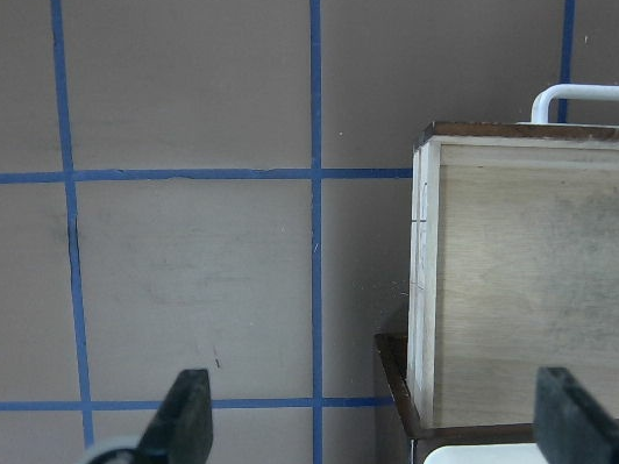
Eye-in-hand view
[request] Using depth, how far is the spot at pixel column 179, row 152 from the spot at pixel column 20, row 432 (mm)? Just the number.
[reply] 335
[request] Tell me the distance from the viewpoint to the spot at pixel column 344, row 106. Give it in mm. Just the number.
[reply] 524
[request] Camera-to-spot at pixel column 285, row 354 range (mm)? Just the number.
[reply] 556
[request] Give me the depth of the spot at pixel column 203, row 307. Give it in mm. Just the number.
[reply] 551
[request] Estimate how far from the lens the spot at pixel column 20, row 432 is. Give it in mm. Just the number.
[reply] 571
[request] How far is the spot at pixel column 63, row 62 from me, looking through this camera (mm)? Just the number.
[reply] 523
